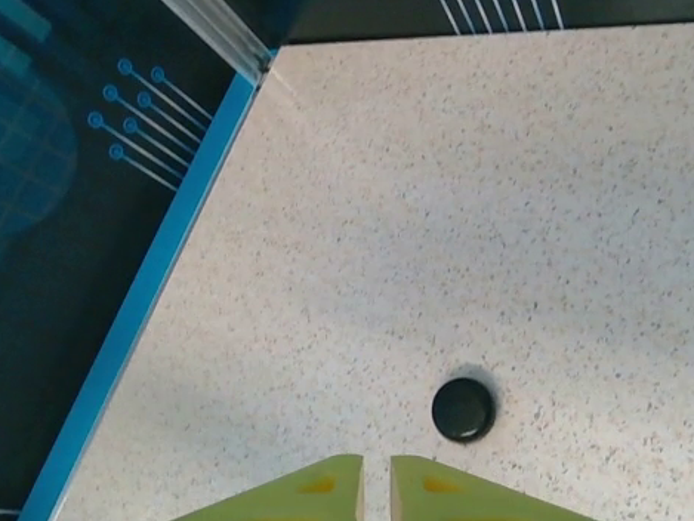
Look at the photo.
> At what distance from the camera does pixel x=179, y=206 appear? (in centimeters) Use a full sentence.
Pixel x=179, y=206 sits 75.6cm from the camera.
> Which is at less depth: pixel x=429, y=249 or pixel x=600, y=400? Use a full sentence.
Of pixel x=600, y=400 and pixel x=429, y=249, the one nearer the lens is pixel x=600, y=400.
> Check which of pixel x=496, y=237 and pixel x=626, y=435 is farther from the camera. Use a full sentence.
Looking at pixel x=496, y=237 and pixel x=626, y=435, the one further back is pixel x=496, y=237.
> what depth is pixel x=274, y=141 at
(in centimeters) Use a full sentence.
Pixel x=274, y=141 lies at roughly 69.5cm from the camera.
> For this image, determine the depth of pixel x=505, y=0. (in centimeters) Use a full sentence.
The range from the camera to pixel x=505, y=0 is 53.9cm.
